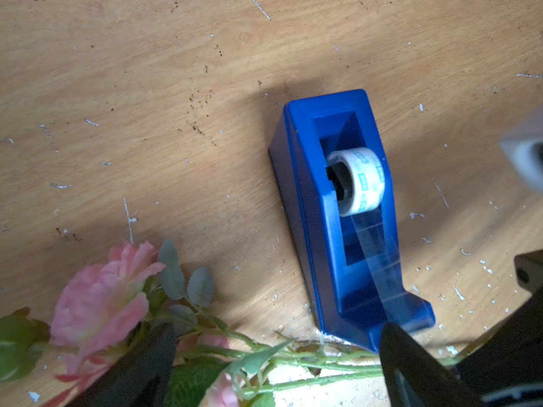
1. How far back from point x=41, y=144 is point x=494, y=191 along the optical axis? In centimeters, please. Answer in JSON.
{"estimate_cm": 7.7}
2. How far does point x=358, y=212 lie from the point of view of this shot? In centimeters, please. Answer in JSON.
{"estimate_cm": 14.1}
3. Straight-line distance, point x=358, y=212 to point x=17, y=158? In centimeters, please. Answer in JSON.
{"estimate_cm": 23.7}
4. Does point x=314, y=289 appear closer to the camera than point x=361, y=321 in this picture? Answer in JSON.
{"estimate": false}
